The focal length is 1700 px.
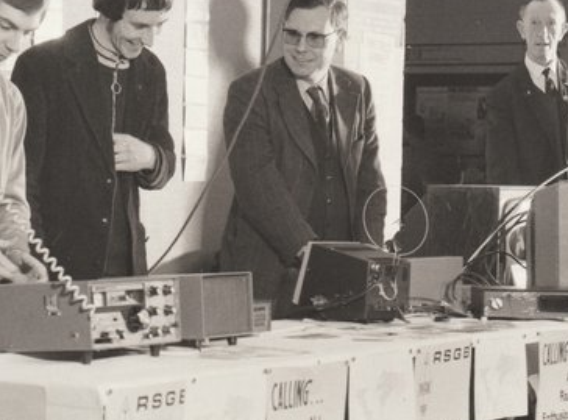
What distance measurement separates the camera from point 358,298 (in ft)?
13.4

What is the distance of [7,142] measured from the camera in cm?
364

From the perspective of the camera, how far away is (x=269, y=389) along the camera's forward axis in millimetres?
3312

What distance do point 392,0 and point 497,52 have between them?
4.26m

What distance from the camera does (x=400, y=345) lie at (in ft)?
12.2

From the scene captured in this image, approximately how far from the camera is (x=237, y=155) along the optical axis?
468cm

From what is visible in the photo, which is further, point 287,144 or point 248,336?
point 287,144

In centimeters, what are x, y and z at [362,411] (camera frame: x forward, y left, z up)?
(360, -17, -43)

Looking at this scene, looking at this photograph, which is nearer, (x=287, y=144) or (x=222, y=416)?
(x=222, y=416)

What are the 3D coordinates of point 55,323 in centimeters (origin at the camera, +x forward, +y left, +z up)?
(310, 42, -21)

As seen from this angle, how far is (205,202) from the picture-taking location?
5243 mm

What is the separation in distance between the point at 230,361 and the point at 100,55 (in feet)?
3.96

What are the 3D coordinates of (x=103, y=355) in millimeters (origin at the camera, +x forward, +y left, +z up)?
(3268, 348, -280)

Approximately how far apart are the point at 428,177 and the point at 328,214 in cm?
519

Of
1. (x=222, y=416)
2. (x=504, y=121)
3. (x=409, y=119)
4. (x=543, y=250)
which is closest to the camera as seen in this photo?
(x=222, y=416)

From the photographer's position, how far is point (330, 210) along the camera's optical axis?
478 centimetres

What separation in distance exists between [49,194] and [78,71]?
1.02 ft

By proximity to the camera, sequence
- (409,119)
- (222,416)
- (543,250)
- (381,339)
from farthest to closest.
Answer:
(409,119) → (543,250) → (381,339) → (222,416)

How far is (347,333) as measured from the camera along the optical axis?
3.94 m

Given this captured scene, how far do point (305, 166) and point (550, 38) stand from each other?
6.48 ft

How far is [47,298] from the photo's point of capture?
10.2 ft

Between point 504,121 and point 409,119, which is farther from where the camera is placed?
point 409,119

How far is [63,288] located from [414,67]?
7184 millimetres
